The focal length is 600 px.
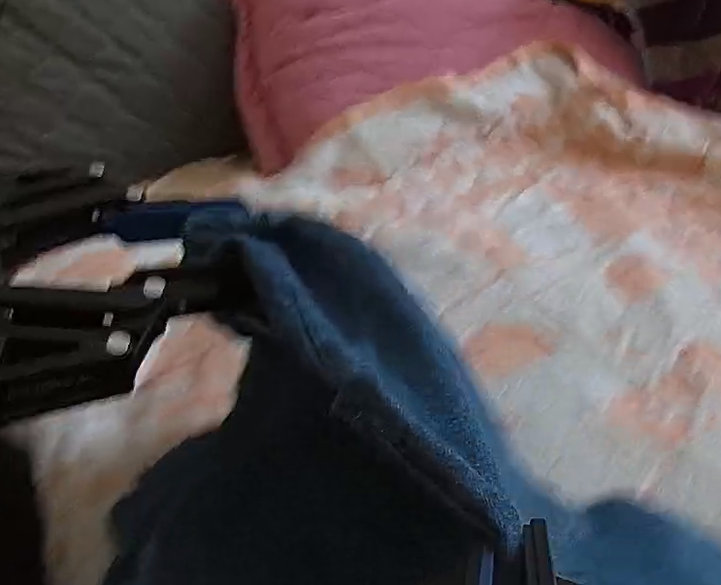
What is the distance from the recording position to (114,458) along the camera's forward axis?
11.73 inches

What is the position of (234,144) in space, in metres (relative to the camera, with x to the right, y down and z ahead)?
(-0.149, -0.172, 0.667)

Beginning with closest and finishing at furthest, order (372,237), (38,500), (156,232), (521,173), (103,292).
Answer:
1. (103,292)
2. (156,232)
3. (38,500)
4. (372,237)
5. (521,173)

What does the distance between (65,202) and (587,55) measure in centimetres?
57.9

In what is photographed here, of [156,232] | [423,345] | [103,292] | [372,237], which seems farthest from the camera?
[372,237]

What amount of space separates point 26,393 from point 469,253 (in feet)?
1.101

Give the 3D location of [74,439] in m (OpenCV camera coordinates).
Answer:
(-0.170, 0.075, 0.312)

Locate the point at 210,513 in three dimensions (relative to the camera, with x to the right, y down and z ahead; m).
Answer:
(-0.062, 0.083, 0.218)

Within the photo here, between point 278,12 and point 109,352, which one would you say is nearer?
point 109,352

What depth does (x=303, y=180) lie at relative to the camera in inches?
20.41

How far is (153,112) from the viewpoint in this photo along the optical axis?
2.040ft

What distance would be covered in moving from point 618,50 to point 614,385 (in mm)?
514

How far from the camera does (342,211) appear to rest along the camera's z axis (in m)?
0.504

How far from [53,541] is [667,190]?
547 mm

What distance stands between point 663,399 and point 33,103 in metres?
0.643

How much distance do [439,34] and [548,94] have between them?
0.438 feet

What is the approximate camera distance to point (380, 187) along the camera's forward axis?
0.526 meters

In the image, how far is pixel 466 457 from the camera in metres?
0.129

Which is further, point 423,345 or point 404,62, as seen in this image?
point 404,62

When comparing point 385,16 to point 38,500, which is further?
point 385,16

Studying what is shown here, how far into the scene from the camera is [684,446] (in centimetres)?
25.9

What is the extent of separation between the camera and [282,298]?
17.4 cm

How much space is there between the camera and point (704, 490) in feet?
0.768
